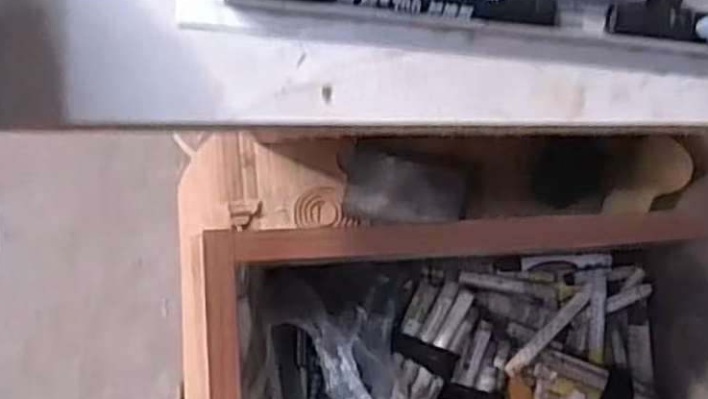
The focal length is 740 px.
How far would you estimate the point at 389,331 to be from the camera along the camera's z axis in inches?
21.68

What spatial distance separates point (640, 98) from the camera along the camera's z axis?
0.977ft

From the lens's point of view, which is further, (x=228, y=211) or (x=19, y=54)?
(x=228, y=211)

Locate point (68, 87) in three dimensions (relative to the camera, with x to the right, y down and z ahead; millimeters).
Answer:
(-102, -40, 302)

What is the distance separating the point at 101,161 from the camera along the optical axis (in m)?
1.252

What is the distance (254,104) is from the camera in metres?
0.300

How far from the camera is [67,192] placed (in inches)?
49.45

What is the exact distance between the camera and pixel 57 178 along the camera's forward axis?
4.094 ft

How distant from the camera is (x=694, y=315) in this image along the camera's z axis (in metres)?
0.518

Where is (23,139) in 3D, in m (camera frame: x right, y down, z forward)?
(-0.475, -0.083, 1.220)

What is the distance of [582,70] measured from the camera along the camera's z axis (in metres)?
0.299

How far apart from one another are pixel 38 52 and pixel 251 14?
0.077 meters

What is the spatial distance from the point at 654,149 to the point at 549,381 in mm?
227

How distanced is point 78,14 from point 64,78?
0.082 ft

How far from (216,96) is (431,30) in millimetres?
87

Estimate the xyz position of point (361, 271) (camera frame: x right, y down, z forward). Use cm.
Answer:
(0.9, 5.7, 58.5)

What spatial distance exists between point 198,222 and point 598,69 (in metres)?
0.429

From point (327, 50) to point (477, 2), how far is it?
62 millimetres

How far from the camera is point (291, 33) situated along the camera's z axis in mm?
303

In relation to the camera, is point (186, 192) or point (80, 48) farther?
point (186, 192)
